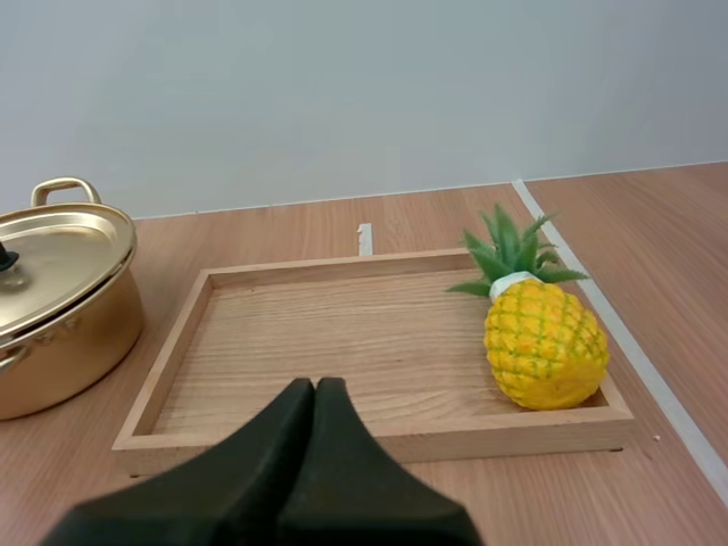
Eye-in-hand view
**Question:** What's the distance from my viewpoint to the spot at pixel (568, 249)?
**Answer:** 14.4 inches

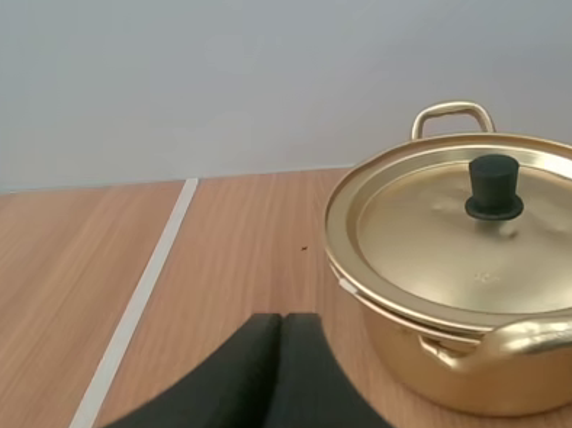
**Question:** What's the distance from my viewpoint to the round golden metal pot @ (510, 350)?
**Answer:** 7.4 inches

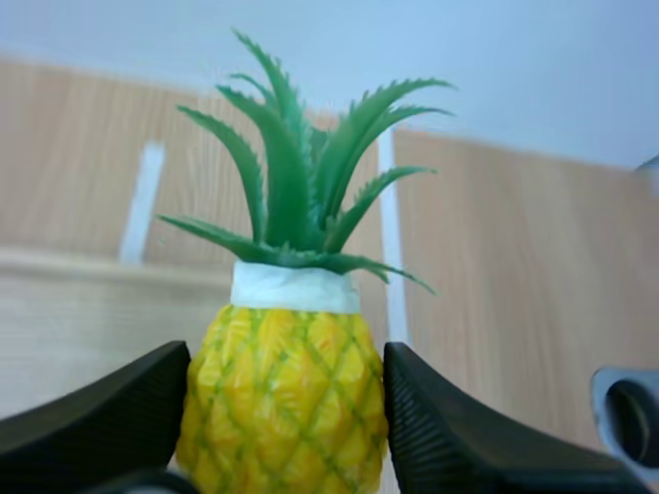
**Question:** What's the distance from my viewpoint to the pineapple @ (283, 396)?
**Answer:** 3.7 inches

